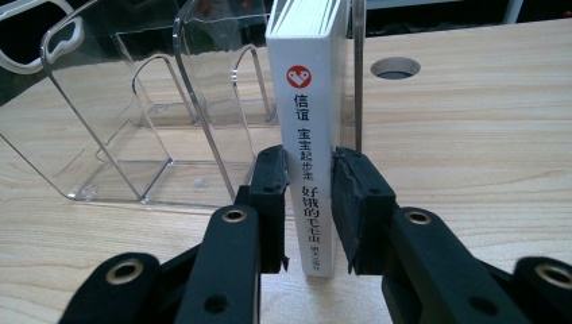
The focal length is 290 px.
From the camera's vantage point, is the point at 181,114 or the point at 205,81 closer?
the point at 205,81

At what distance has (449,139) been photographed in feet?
0.723

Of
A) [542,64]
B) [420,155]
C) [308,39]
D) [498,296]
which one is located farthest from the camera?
[542,64]

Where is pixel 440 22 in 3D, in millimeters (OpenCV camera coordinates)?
(935, -842, 1757)

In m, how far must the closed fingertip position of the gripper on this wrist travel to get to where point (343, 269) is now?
0.078

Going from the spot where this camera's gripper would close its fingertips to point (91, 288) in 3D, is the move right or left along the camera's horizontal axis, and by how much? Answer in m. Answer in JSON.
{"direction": "left", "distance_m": 0.044}

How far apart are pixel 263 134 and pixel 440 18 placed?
194.2 centimetres

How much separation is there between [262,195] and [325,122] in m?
0.029

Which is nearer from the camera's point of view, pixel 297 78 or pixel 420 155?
pixel 297 78

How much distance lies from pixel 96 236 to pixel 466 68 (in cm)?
35.5

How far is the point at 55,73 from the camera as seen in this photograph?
0.155 metres

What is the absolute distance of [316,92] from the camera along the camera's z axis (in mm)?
81

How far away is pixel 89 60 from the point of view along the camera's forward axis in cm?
17.5

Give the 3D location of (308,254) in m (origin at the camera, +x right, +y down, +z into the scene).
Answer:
(0.011, 0.046, 0.144)

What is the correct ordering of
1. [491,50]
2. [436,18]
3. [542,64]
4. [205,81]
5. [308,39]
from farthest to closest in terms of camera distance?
[436,18], [491,50], [542,64], [205,81], [308,39]

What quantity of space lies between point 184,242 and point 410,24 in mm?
2023

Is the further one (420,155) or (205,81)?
(420,155)

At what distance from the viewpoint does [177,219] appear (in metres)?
0.212

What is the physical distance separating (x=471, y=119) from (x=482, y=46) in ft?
0.434

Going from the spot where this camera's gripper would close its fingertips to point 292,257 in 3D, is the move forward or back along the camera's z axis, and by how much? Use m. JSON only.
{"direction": "forward", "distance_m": 0.063}

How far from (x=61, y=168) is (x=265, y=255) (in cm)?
23.8

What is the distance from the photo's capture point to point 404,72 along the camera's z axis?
0.988 feet

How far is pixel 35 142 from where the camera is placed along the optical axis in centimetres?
21.8

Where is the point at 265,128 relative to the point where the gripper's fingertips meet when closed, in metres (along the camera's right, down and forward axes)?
(-0.028, -0.037, 0.159)

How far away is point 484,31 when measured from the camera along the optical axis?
330mm

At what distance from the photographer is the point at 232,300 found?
49 millimetres

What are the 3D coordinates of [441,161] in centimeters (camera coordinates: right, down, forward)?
(11.1, 0.0, 20.7)
